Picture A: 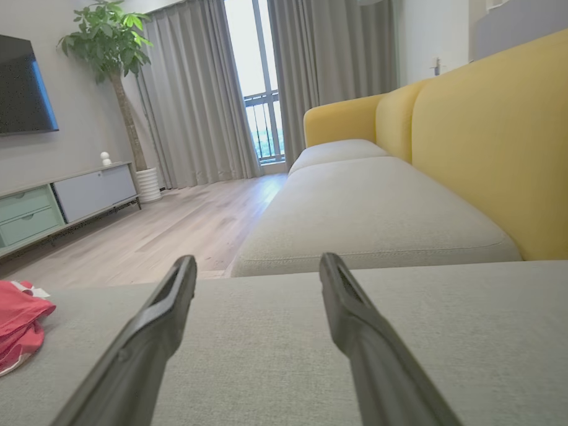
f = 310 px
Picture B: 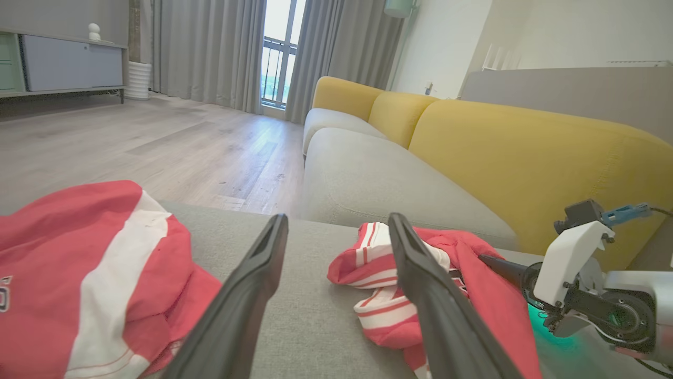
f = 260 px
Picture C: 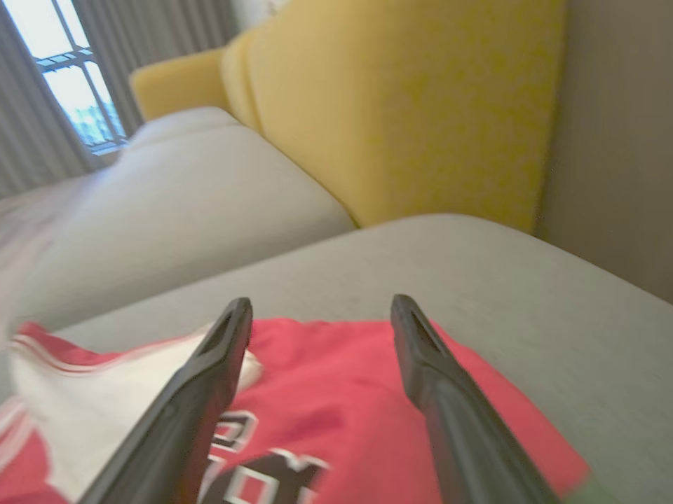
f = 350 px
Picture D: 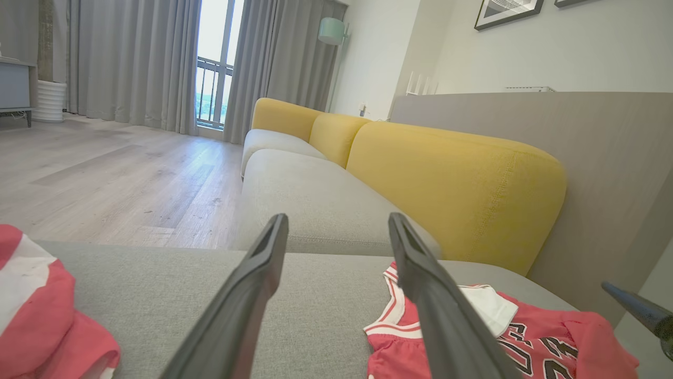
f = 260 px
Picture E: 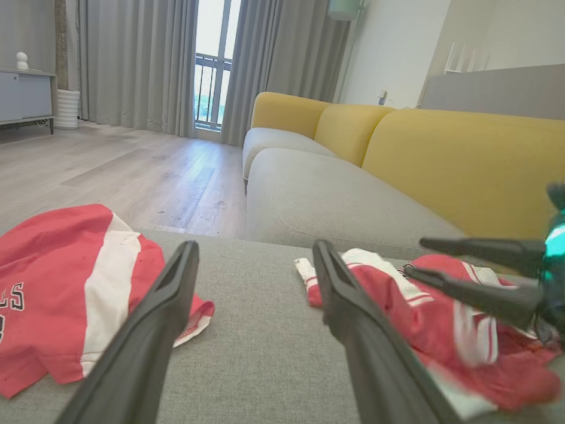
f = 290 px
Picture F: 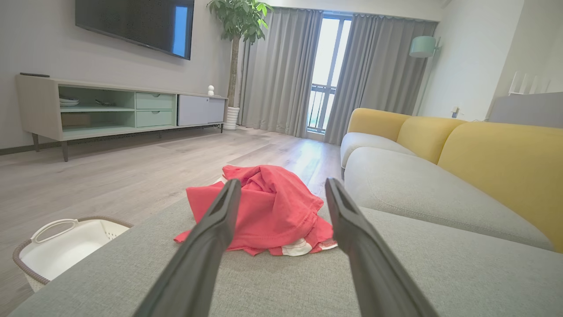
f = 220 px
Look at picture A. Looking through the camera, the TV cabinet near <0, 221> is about one hundred sixty-eight centimetres away.
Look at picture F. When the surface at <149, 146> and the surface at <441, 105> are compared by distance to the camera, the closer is the surface at <149, 146>.
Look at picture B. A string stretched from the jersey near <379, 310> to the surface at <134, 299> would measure eighteen centimetres.
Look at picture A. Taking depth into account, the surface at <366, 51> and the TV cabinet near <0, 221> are three hundred fifty centimetres apart.
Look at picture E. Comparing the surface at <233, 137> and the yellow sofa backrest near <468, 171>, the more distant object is the surface at <233, 137>.
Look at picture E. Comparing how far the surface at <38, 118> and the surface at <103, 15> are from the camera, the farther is the surface at <103, 15>.
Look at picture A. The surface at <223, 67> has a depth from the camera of three hundred sixty centimetres.
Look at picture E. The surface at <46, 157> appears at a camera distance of one hundred seventy-seven centimetres.
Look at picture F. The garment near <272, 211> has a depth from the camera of thirty centimetres.
